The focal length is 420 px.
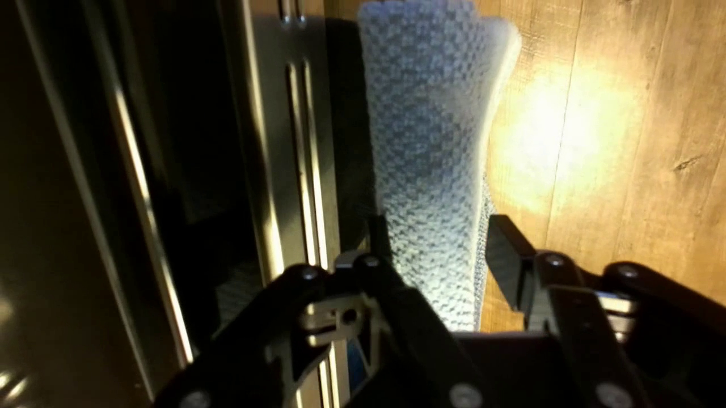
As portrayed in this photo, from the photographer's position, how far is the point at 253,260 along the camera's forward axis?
139 mm

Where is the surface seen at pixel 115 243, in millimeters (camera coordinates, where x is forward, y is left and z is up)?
(101, 60, -9)

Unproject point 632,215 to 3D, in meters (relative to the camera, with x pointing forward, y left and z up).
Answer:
(0.920, -0.591, -0.024)

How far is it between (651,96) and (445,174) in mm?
887

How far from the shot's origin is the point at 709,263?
91.6 cm

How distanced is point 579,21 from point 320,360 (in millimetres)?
911

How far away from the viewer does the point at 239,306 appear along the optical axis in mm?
133

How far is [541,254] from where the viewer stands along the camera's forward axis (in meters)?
0.131

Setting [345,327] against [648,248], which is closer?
[345,327]

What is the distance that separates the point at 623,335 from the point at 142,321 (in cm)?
13.1

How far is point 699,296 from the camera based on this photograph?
4.25 inches

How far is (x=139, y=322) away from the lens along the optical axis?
4.36 inches

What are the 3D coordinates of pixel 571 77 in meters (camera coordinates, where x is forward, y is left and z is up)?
(0.851, -0.422, 0.260)

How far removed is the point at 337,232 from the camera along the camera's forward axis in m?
0.219

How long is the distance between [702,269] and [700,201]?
16.5cm

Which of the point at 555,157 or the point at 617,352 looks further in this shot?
the point at 555,157

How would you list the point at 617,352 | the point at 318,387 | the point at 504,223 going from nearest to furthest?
the point at 617,352 < the point at 504,223 < the point at 318,387

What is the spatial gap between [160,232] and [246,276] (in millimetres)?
41

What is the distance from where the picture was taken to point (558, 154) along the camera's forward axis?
912 mm

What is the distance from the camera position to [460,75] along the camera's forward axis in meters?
0.141

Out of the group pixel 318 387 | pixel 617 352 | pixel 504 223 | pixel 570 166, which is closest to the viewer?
pixel 617 352

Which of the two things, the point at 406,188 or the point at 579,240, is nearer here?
the point at 406,188

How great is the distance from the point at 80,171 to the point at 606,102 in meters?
0.962
